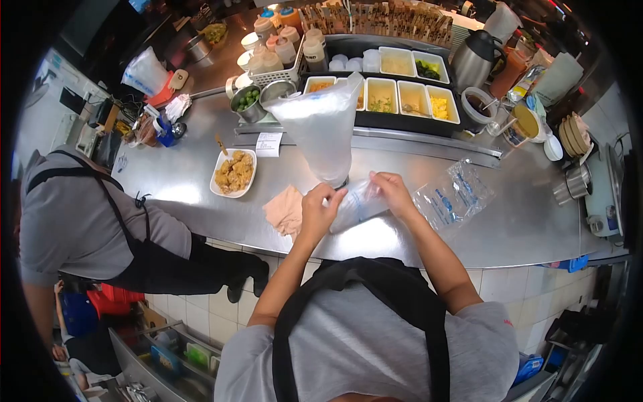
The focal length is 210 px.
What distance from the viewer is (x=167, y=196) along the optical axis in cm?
63.5

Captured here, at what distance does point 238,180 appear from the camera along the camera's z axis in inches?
22.35

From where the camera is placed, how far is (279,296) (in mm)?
352

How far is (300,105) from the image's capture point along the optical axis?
0.254 meters

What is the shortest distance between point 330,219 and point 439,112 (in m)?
0.480

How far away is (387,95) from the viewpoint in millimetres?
572

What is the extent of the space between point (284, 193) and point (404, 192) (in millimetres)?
313

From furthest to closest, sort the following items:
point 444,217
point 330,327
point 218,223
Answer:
point 218,223 → point 444,217 → point 330,327

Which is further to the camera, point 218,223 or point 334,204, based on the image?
point 218,223

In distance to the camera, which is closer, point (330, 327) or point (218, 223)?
point (330, 327)

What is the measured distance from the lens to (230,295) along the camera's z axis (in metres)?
1.312

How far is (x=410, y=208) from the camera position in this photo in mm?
385

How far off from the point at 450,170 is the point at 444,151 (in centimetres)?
6.3

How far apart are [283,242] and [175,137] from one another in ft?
2.291

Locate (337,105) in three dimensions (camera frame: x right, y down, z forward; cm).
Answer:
(1.7, -13.2, 26.0)

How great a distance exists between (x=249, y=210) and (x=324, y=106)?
1.357 feet

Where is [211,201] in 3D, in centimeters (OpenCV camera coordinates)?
(-37.5, 0.2, 60.7)

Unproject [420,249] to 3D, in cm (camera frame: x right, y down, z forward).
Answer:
(19.7, 9.8, 38.1)

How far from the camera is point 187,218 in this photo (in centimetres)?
60.1

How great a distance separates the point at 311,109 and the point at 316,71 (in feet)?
1.327

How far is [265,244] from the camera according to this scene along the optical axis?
54.9 cm

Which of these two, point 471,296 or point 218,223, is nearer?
point 471,296

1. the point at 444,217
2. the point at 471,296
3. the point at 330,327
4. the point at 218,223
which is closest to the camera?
the point at 330,327
